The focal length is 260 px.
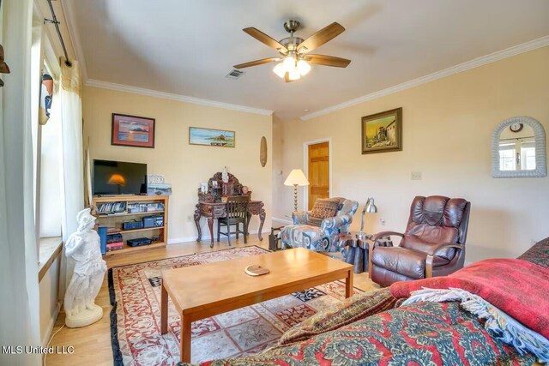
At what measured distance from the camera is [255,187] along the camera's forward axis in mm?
5551

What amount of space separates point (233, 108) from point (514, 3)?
13.7 ft

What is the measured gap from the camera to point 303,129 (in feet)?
20.7

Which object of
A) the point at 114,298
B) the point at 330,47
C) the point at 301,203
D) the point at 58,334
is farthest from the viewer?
the point at 301,203

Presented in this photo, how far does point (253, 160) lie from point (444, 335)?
5061mm

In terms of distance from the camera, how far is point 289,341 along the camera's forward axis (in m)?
0.71

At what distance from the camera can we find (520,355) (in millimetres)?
654

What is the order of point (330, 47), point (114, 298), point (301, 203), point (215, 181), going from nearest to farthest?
point (114, 298), point (330, 47), point (215, 181), point (301, 203)

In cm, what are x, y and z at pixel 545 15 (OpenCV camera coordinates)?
(248, -154, 236)

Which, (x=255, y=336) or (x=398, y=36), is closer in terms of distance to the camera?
(x=255, y=336)

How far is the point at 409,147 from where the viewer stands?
410 centimetres

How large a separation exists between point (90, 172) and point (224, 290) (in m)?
3.10

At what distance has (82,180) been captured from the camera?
2.72 m

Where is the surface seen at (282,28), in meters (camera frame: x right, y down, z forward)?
(0.08, -1.54, 2.57)

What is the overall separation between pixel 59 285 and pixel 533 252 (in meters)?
3.48

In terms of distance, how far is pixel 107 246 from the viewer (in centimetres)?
376

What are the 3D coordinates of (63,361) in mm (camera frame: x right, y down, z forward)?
(-1327, 1124, 1623)

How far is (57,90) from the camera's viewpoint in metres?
2.54

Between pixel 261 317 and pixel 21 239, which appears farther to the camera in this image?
pixel 261 317

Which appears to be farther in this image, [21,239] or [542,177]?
[542,177]

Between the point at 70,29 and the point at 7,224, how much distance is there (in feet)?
8.01

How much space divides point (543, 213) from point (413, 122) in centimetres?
193

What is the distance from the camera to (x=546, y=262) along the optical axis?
1.21 metres
